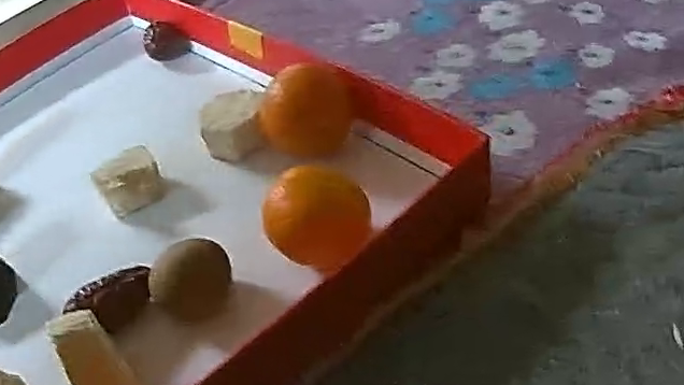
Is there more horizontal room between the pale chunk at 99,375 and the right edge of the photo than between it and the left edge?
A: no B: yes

B

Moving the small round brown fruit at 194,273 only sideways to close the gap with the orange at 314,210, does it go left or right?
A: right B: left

A

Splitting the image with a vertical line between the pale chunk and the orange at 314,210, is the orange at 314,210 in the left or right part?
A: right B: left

A

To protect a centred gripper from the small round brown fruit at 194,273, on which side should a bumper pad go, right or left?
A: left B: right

A

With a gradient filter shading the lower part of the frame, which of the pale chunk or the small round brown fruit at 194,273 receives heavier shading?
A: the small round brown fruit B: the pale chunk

B

